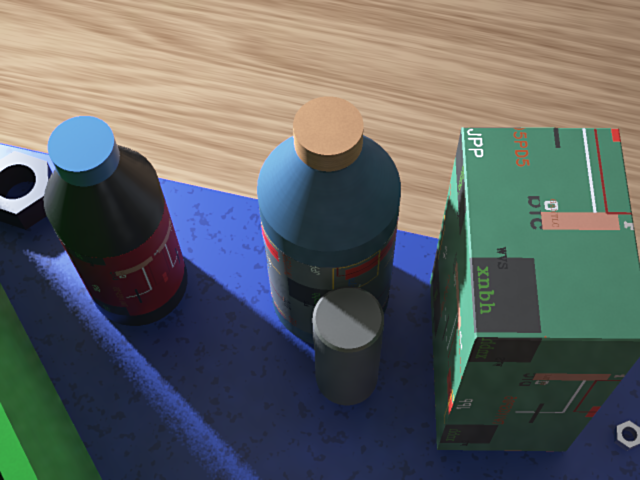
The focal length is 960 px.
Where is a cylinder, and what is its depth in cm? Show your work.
Location: (347, 344)
Edge pixels: (314, 345), (381, 345)
Span in the image = 381 - 314 = 67 px
Physical span ≈ 3.3 cm
Depth = focal length × physical span / span in the image = 960 × 3.3 / 67 = 47.3 cm
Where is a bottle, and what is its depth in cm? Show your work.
Location: (327, 212)
Edge pixels: (262, 228), (398, 208)
Span in the image = √((398 - 262)² + (228 - 208)²) = 137 px
Physical span ≈ 6.5 cm
Depth = focal length × physical span / span in the image = 960 × 6.5 / 137 = 45.5 cm
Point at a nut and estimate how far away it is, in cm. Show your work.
Location: (620, 438)
Edge pixels: (627, 422), (627, 450)
Span in the image = 450 - 422 = 28 px
Physical span ≈ 1.5 cm
Depth = focal length × physical span / span in the image = 960 × 1.5 / 28 = 51.4 cm
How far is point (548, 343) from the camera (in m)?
0.377
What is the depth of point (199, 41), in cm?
143.4
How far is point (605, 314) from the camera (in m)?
0.378
